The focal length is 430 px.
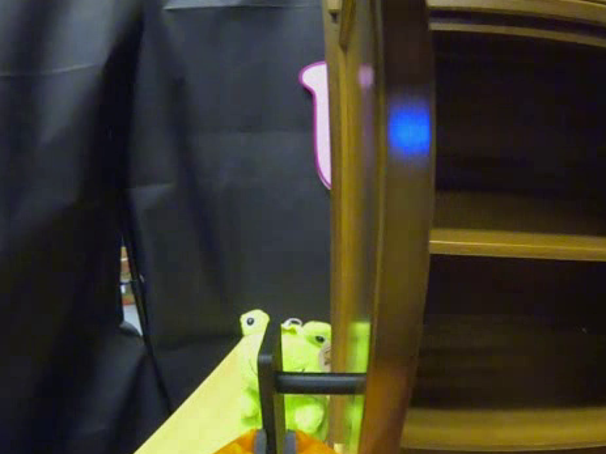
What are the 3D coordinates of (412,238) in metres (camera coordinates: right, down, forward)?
(0.030, 0.003, 0.110)

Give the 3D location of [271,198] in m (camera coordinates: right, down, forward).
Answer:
(-0.055, -0.058, 0.730)

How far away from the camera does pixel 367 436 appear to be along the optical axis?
0.127 metres

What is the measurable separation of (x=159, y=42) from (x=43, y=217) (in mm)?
372

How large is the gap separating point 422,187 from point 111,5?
0.666 meters

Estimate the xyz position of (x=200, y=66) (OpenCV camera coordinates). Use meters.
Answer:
(-0.168, -0.310, 0.643)

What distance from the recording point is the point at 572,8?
23.0 cm

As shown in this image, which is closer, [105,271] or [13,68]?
[13,68]

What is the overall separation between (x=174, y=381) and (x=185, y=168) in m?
0.464

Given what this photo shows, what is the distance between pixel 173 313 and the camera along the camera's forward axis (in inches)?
27.99

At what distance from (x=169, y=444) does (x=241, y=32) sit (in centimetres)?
74.6

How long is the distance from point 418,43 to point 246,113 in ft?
2.067

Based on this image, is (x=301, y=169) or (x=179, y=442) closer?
(x=179, y=442)

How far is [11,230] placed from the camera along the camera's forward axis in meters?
0.443

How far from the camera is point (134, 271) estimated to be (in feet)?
2.211

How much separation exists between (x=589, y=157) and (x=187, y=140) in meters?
0.621

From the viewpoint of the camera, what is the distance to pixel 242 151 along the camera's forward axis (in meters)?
0.703

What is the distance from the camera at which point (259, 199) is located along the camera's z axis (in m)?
0.727

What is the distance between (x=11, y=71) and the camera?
0.419 m

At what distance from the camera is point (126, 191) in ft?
2.105

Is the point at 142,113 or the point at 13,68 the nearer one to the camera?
the point at 13,68
